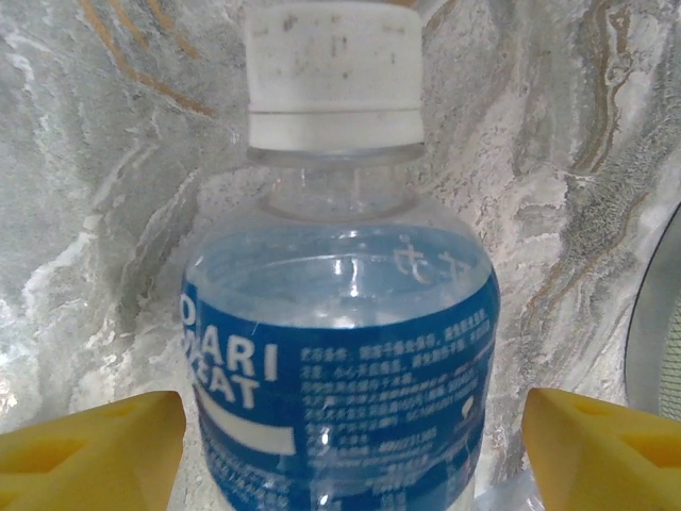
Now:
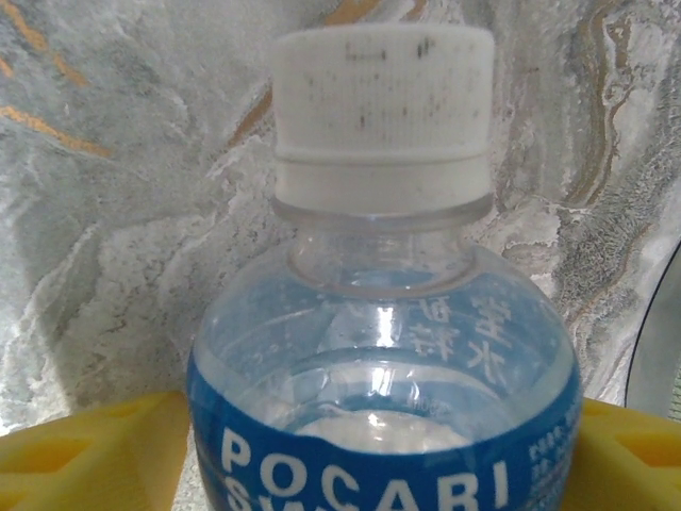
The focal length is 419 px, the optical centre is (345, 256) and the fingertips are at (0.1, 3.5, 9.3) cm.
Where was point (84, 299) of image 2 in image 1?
[183, 232]
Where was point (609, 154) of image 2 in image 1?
[610, 128]
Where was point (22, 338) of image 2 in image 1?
[136, 261]
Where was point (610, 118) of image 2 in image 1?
[612, 96]
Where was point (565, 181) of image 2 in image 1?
[572, 151]
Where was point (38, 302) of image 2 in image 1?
[151, 232]
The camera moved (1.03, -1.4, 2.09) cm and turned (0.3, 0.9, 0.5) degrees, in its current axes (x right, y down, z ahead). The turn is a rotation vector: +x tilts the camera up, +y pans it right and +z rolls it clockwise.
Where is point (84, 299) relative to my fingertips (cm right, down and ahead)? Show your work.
Match in image 1: (183, 232)
Lens distortion: small
Corrected for the turn = (183, 232) rotated by (-0.3, -0.9, -0.5) degrees = (175, 236)
Disparity in x = 175 - 84 = 91 px
Pixels from centre = 175 - 345 = -170 px
Depth = (focal length * move right - pixels from centre * move ahead) / disparity = (419 * 1.03 - (-170) * 2.09) / 91 = (431.57 - (-355.3)) / 91 = 786.87 / 91 = 8.6 cm
Right of the camera = (x - centre x) * depth / focal length = (84 - 345) * 8.6 / 419 = -5.4 cm
Down from the camera = (y - centre y) * depth / focal length = (299 - 256) * 8.6 / 419 = 0.9 cm
Offset = (right, down, depth) - fingertips = (-5.4, 0.9, 8.6) - (0.1, 3.5, 9.3) = (-5.5, -2.6, -0.7) cm
Between the fingers? no
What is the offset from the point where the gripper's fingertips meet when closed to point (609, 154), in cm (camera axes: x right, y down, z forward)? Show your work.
Match in image 1: (610, 128)
Lens distortion: small
Corrected for the turn = (610, 128) rotated by (-0.3, -0.9, -0.5) degrees = (599, 129)
Disparity in y = 129 - 154 = -25 px
Pixels from centre = 129 - 256 = -127 px
Depth = (focal length * move down - pixels from centre * move ahead) / disparity = (419 * (-1.4) - (-127) * 2.09) / (-25) = (-586.6 - (-265.43)) / (-25) = -321.17 / (-25) = 12.8 cm
Right of the camera = (x - centre x) * depth / focal length = (609 - 345) * 12.8 / 419 = 8.1 cm
Down from the camera = (y - centre y) * depth / focal length = (154 - 256) * 12.8 / 419 = -3.1 cm
Offset = (right, down, depth) - fingertips = (8.1, -3.1, 12.8) - (0.1, 3.5, 9.3) = (8.0, -6.6, 3.5) cm
Between the fingers? no
